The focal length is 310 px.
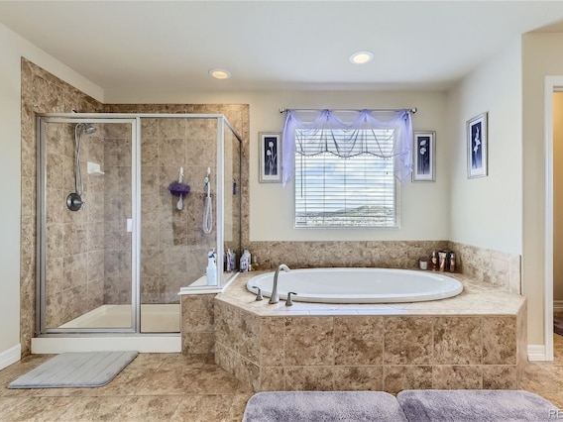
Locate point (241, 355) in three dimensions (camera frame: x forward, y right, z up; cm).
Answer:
(202, -25, -92)

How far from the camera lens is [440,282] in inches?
102

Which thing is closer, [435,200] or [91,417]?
[91,417]

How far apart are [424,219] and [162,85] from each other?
2965mm

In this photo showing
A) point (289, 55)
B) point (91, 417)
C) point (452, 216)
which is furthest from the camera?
point (452, 216)

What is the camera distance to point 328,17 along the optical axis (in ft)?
6.48

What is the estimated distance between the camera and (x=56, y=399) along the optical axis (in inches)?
74.2

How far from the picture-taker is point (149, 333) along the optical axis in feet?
8.29

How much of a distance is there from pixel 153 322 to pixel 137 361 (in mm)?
362

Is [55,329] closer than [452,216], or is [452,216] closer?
[55,329]

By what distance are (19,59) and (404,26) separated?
275 cm

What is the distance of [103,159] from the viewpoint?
9.48 feet

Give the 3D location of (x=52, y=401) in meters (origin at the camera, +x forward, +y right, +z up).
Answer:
(1.87, -1.32, -1.10)

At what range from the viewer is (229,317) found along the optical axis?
2133 mm

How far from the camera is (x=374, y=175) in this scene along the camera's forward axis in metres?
3.21

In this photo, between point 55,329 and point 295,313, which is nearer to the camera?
point 295,313

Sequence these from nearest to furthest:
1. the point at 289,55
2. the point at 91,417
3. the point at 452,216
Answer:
the point at 91,417 < the point at 289,55 < the point at 452,216

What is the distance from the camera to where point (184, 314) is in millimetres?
2449

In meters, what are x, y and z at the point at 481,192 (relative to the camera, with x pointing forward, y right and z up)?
(2.61, 1.72, 0.16)

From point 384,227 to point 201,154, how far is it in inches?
76.1

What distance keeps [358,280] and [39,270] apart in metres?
2.69

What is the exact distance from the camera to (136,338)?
2.50 m

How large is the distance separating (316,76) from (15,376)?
10.5 ft
